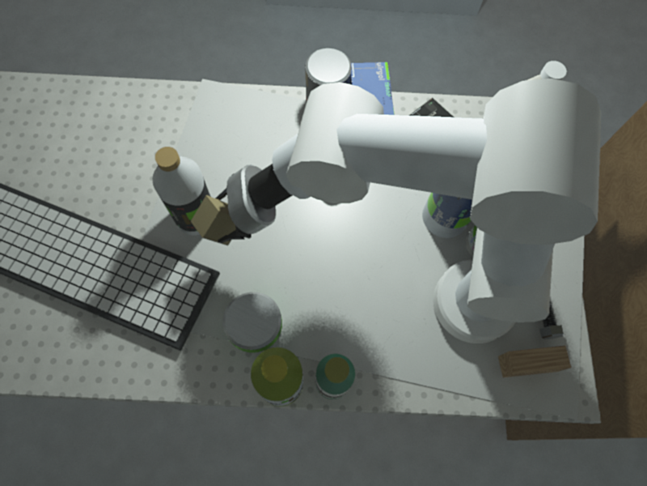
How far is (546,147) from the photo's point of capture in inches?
15.10

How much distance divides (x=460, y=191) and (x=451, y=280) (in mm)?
338

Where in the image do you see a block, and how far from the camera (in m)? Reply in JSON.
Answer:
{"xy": [534, 361], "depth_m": 0.723}

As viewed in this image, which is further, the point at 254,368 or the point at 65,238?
the point at 65,238

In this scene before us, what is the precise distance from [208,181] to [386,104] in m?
0.32

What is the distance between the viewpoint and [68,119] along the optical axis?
0.90m

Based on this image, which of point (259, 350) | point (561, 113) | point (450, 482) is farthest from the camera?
point (450, 482)

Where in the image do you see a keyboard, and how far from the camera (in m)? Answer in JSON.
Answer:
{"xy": [101, 269], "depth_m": 0.787}

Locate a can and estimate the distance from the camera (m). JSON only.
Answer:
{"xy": [252, 321], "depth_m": 0.743}

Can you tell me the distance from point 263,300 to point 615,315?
71.6 centimetres

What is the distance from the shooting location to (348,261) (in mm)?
818

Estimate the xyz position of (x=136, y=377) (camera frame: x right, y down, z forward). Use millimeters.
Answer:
(-271, 195, 746)

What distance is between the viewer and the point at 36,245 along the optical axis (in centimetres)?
79.5

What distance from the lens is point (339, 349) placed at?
76.7cm

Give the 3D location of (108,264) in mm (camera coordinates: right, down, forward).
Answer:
(-328, 33, 787)

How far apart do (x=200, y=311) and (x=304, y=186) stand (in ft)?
0.96

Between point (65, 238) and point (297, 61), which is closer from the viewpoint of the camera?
point (65, 238)

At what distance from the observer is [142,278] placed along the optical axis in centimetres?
78.1

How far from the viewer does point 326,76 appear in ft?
2.66

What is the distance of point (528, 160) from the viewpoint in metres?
0.38
